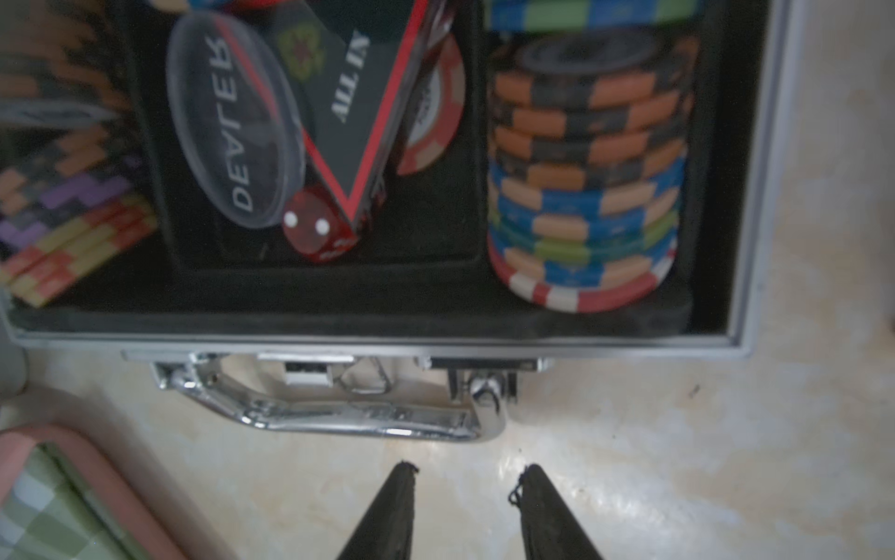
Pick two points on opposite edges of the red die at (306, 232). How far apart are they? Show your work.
Real size ≈ 1.7 cm
Opposite edges: (290, 244), (338, 211)
Apparent size = sqrt((338 - 290)^2 + (244 - 211)^2) = 58 px
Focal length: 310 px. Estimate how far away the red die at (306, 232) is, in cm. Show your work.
Distance from the camera = focal length * real size / apparent size = 310 * 1.7 / 58 = 9.1 cm
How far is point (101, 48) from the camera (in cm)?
8.6
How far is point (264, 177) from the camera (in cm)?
9.0
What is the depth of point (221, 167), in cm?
9.1
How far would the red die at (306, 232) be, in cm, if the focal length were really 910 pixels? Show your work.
Distance from the camera = focal length * real size / apparent size = 910 * 1.7 / 58 = 26.7 cm
